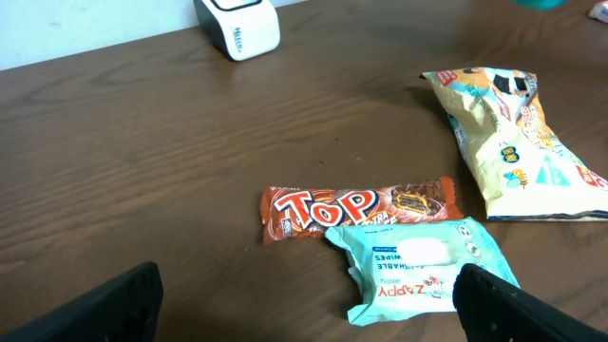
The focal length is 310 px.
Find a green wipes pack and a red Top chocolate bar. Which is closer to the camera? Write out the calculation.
Green wipes pack: at (408, 257), depth ≈ 21.0 cm
Red Top chocolate bar: at (298, 210), depth ≈ 25.7 cm
Depths: 21.0 < 25.7
Answer: green wipes pack
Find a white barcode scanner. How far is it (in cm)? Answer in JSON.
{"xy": [239, 22], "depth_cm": 41.2}
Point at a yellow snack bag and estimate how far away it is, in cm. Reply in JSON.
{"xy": [539, 185], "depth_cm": 24.3}
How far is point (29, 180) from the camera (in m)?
0.291
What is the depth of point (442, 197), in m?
0.270
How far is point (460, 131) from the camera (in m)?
0.328
